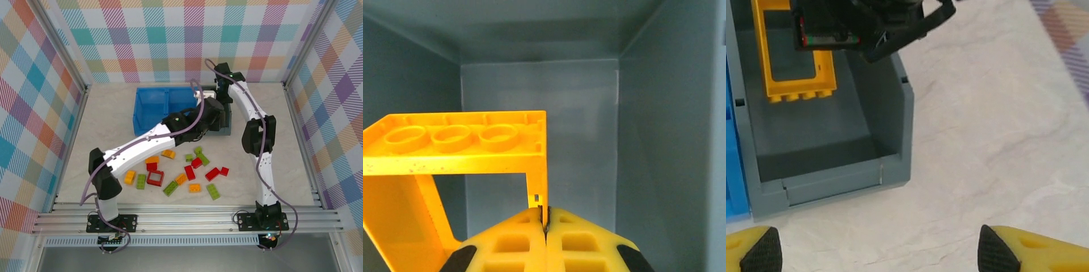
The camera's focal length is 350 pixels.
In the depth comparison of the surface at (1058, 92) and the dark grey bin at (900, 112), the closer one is the dark grey bin at (900, 112).
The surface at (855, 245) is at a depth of 0.36 metres.
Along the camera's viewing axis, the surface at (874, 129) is 0.40 metres out.
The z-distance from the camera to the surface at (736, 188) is 0.27 metres.
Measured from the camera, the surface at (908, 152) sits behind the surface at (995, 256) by 0.25 metres.
